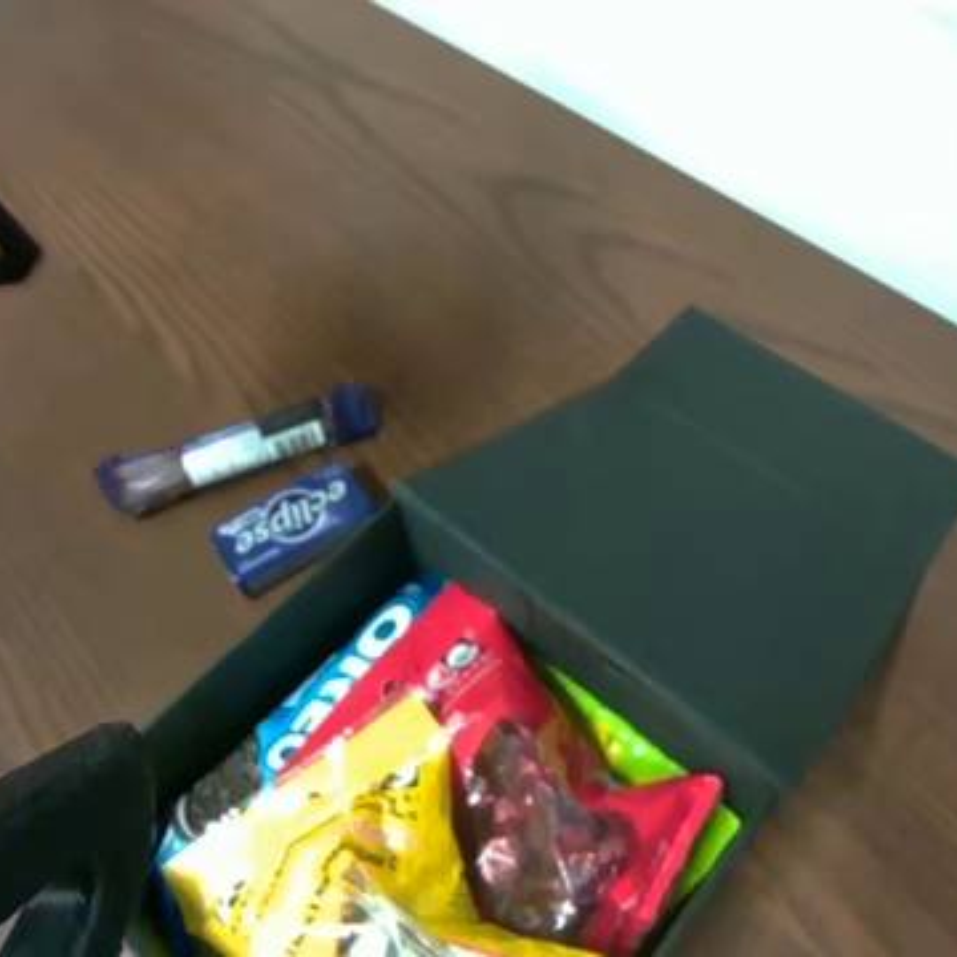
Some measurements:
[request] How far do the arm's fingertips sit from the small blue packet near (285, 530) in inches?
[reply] 14.3 inches, roughly.
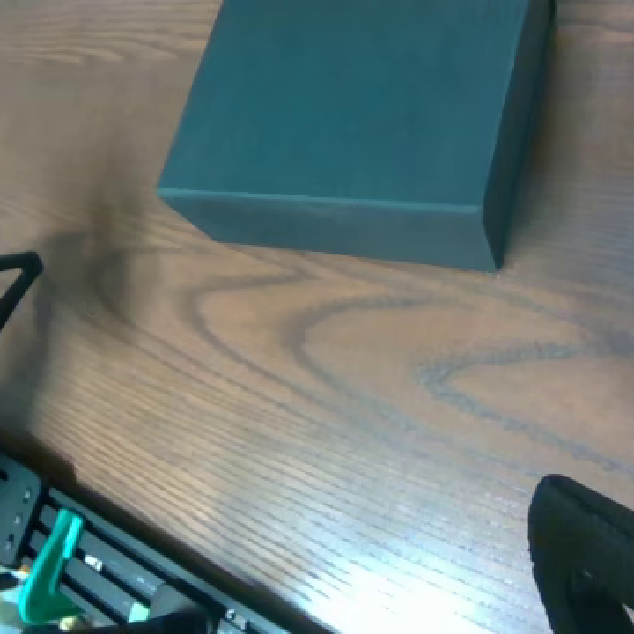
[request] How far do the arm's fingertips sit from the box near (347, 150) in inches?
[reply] 9.9 inches, roughly.
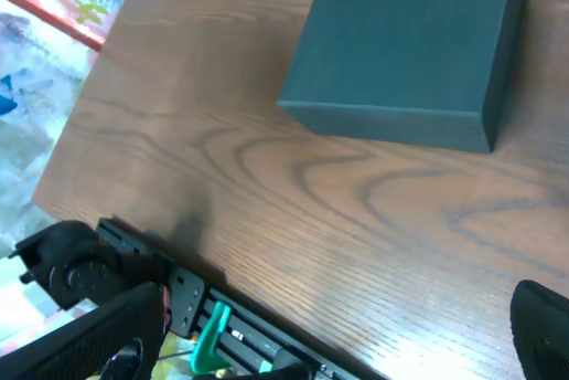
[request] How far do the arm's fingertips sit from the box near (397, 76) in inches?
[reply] 10.0 inches, roughly.
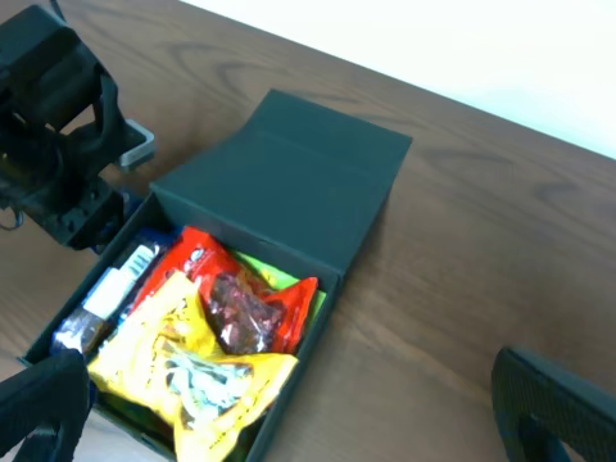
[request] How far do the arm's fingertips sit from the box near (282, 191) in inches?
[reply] 13.8 inches, roughly.
